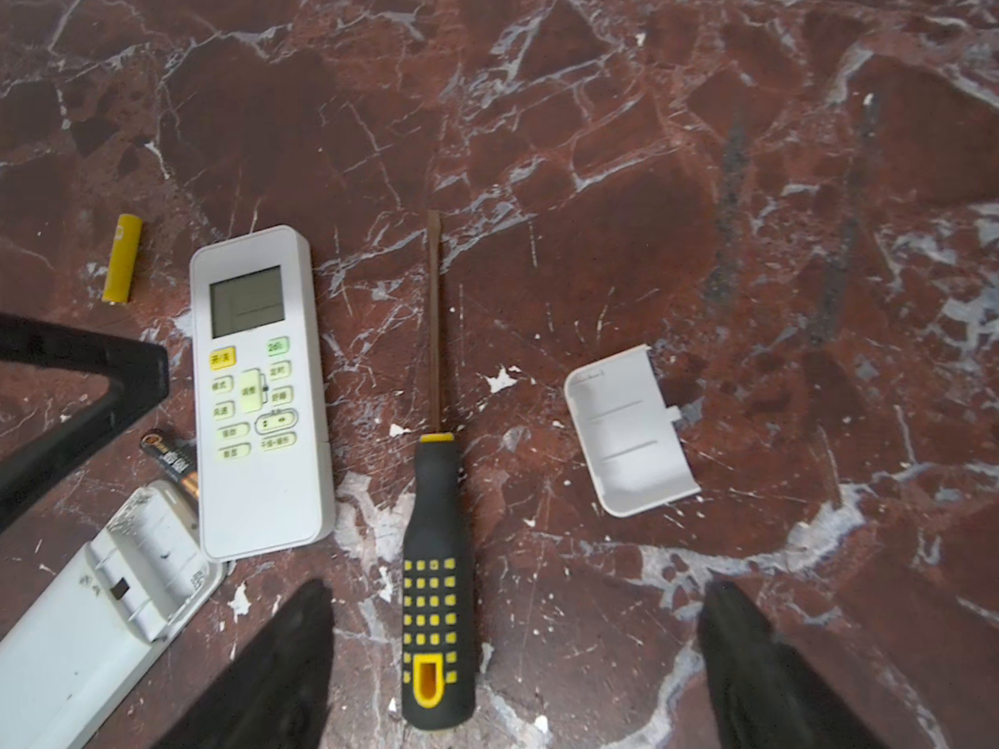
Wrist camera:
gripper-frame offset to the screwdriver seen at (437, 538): 2.5 cm to the left, 7.7 cm down, 8.0 cm forward
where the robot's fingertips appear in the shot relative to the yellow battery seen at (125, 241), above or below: below
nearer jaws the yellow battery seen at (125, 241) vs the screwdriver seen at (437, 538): the screwdriver
